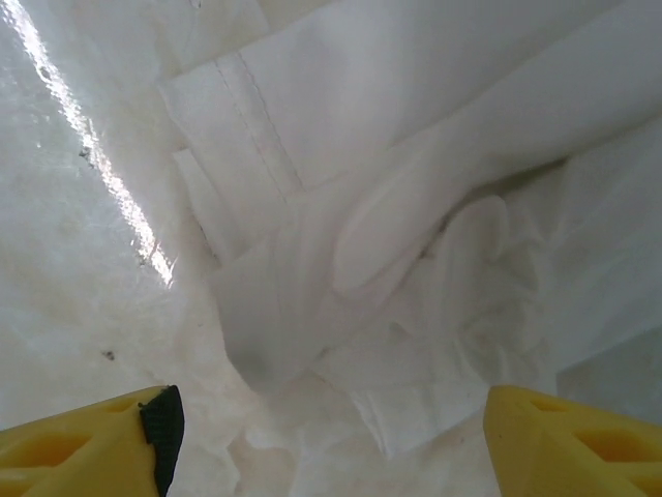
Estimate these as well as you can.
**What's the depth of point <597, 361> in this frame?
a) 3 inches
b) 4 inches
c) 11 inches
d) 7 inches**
d)

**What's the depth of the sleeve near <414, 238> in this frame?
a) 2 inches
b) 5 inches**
b)

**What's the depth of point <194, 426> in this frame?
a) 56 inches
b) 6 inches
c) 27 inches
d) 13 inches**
b)

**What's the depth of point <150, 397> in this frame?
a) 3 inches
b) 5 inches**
a)

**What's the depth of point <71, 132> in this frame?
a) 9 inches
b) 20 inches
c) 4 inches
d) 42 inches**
c)

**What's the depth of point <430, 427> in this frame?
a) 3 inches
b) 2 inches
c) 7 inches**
c)

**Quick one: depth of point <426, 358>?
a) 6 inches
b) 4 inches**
a)

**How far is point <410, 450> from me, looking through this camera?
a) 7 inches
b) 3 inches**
a)

